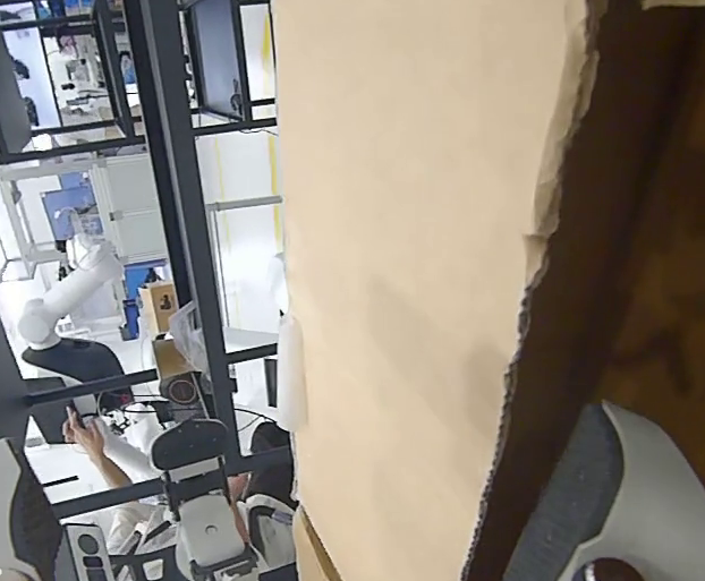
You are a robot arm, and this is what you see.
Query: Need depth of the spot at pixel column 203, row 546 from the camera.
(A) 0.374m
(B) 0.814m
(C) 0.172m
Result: (A) 0.374m
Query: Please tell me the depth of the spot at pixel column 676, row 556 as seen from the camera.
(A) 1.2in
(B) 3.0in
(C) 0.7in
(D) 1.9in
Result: (B) 3.0in
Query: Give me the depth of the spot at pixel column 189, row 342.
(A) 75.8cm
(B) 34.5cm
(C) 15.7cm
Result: (A) 75.8cm
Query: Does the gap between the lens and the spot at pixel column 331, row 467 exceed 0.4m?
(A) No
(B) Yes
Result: (A) No
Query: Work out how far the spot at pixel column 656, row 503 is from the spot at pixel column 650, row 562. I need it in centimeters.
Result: 0.8cm
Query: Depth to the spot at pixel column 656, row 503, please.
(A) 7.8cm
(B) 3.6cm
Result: (A) 7.8cm
